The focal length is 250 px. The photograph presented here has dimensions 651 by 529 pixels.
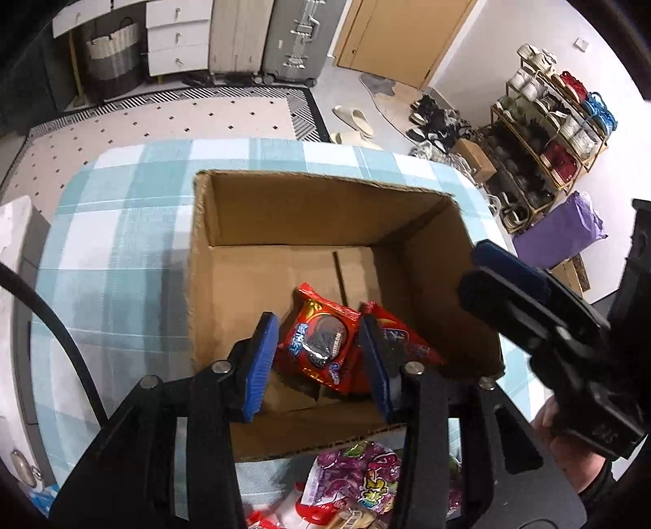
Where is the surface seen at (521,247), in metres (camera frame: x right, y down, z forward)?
(1.400, -0.067, 1.319)

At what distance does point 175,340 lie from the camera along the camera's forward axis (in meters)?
0.20

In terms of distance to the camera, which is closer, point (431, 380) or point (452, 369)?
point (431, 380)

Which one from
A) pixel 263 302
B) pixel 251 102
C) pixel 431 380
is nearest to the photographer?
pixel 431 380

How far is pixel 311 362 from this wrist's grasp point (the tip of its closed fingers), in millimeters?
79

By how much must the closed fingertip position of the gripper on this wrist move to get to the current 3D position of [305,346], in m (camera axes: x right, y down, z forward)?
(-0.011, 0.037, 0.064)

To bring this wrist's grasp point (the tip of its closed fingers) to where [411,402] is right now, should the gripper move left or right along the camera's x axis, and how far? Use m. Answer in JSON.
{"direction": "right", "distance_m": 0.030}

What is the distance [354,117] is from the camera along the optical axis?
1319 millimetres

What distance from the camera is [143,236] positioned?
9.01 inches

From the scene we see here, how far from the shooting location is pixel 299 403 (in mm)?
200

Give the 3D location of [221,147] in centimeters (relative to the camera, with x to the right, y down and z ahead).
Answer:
(-13.5, -15.2, 30.9)

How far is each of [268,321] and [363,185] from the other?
119mm

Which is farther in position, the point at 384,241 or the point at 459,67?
the point at 459,67

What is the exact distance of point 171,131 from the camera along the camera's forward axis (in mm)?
1007

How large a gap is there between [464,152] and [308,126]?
103.8cm

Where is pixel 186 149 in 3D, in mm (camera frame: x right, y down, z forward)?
(-184, -149, 292)

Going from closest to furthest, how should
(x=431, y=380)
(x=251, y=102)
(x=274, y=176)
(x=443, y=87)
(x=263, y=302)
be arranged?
(x=431, y=380) < (x=274, y=176) < (x=263, y=302) < (x=251, y=102) < (x=443, y=87)

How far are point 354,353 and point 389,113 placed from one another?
1.73 metres

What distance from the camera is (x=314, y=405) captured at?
0.662ft

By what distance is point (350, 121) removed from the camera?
4.262ft

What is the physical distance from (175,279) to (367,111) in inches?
63.76

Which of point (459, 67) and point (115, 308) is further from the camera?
point (459, 67)

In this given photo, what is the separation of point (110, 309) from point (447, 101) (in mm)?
2720

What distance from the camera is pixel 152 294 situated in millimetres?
208

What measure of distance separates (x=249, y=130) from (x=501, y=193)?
170.1cm

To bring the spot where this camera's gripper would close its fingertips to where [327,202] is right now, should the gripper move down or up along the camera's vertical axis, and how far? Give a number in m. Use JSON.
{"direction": "up", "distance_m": 0.078}

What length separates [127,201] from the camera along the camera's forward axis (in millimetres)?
237
